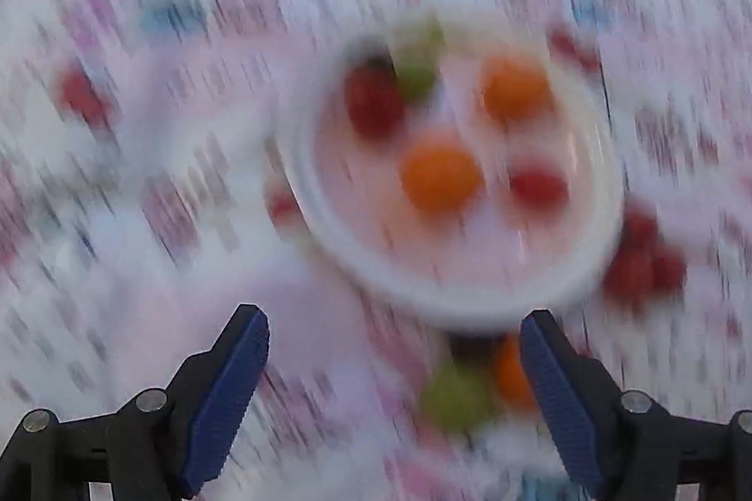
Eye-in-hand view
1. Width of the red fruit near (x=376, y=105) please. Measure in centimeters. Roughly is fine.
I'd put it at 3 cm.
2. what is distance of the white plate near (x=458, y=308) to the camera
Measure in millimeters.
186 mm, roughly.
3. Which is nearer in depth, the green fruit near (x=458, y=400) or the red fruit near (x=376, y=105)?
The green fruit is closer to the camera.
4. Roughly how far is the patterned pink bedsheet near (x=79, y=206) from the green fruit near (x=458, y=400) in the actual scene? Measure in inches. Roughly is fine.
It's about 8 in.
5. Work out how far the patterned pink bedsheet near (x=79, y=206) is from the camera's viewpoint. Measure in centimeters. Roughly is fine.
The depth is 18 cm.
